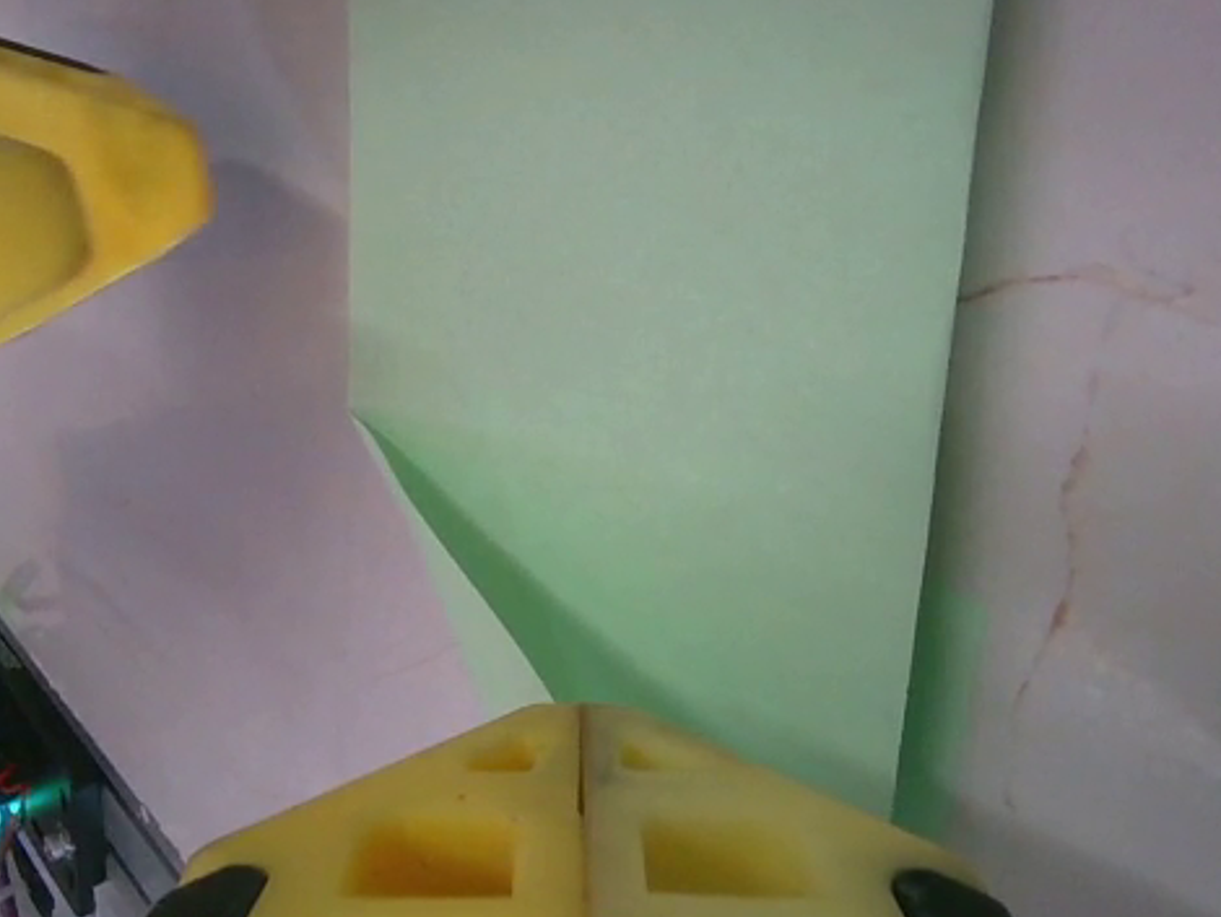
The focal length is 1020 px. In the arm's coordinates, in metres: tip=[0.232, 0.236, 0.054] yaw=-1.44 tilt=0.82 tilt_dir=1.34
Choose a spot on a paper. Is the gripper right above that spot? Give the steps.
Paper: at (676, 209)
Spot straight below the gripper: (835, 614)
Offset right in the image ~ -0.026 m
Offset up in the image ~ 0.048 m
Image right, in the arm's axes = (cos(yaw), sin(yaw)) = (cos(-1.44), sin(-1.44)) = (0.130, -0.991)
Image up, in the arm's axes = (-sin(yaw), cos(yaw)) = (0.991, 0.130)
Move = offset right * image right + offset up * image up = -0.026 * (0.130, -0.991) + 0.048 * (0.991, 0.130) = (0.044, 0.032) m
New position = tip + move = (0.232, 0.236) + (0.044, 0.032) = (0.276, 0.268) m
Distance to move = sqrt(0.044**2 + 0.032**2) = 0.054 m
Lined up (within 0.02 m)? 0.054 >= 0.02, so no
